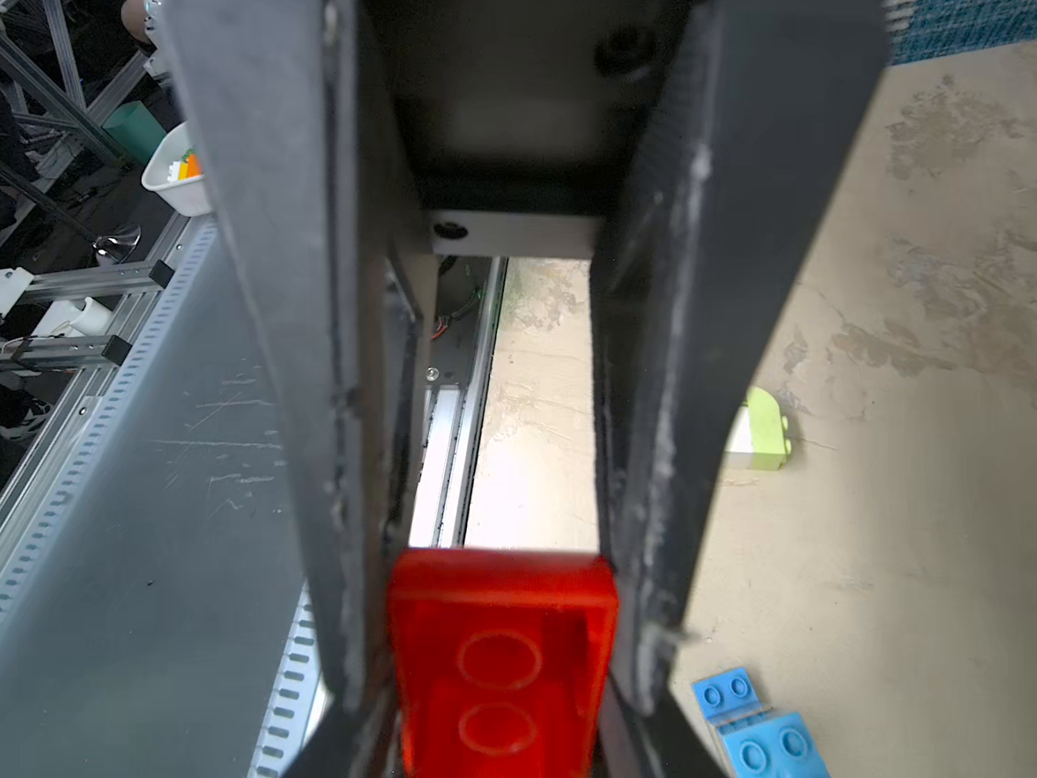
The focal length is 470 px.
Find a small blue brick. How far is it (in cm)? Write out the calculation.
Position in the image: (726, 695)
Opposite edges: (699, 705), (752, 687)
Size in pixels = √((752 - 699)² + (705 - 687)²) = 56 px
Actual size ≈ 3.2 cm
Distance from the camera = focal length × actual size / size in pixels = 470 × 3.2 / 56 = 26.9 cm
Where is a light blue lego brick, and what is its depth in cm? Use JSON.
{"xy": [773, 750], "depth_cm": 18.5}
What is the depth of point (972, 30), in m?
0.505
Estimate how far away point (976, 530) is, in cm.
28.6
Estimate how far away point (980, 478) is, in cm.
29.8
